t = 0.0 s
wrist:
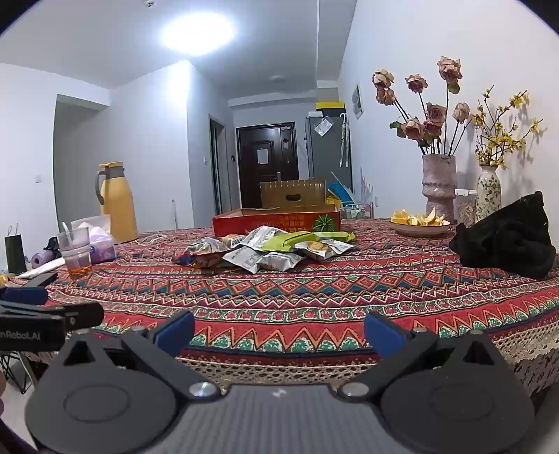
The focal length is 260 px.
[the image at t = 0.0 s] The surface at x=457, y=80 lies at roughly 18.2 in from the camera.
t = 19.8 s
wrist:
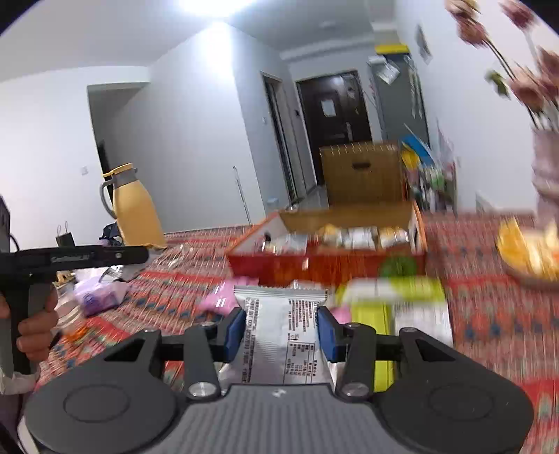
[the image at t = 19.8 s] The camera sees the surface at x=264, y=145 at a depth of 119.5 in.
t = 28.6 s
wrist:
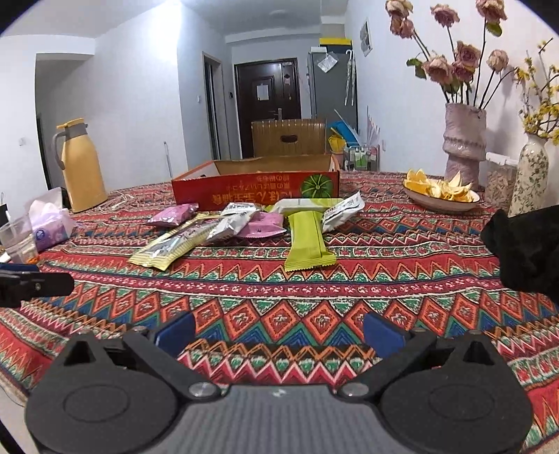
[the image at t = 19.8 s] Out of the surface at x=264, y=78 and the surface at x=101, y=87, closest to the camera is the surface at x=101, y=87.
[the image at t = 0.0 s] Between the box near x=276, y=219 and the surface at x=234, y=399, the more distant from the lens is the box near x=276, y=219.
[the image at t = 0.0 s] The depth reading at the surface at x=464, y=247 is 14.5 in.
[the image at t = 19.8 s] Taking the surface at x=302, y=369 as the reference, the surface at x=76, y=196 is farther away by 75.7 in.
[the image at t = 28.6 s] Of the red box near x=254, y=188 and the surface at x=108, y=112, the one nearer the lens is the red box near x=254, y=188.
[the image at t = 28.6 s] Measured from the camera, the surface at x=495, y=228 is 11.2 in away.
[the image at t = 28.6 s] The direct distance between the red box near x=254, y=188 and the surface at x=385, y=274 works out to 11.2 in.
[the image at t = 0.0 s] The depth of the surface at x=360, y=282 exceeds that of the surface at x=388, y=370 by 11.3 in.
